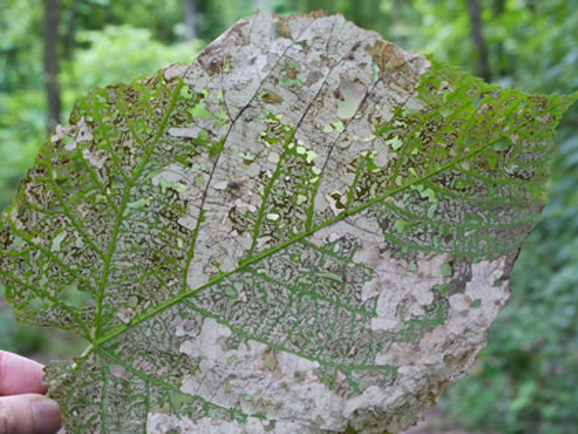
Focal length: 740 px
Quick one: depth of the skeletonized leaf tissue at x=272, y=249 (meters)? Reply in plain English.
The distance from the camera to the skeletonized leaf tissue at x=272, y=249 is 0.309 m.
